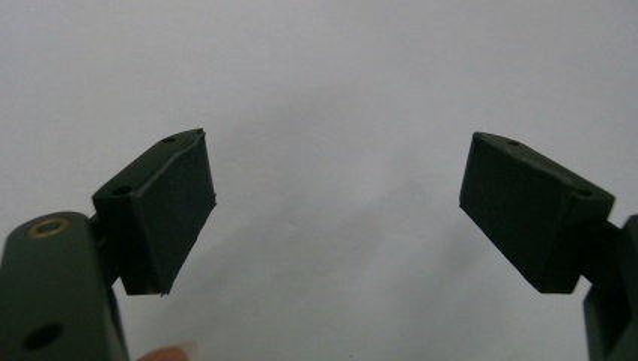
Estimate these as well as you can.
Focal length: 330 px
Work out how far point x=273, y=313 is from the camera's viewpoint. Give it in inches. 4.4
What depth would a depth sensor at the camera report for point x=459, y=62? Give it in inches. 6.7
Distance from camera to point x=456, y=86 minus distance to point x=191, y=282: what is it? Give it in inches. 1.8
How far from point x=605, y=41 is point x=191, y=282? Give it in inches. 9.5
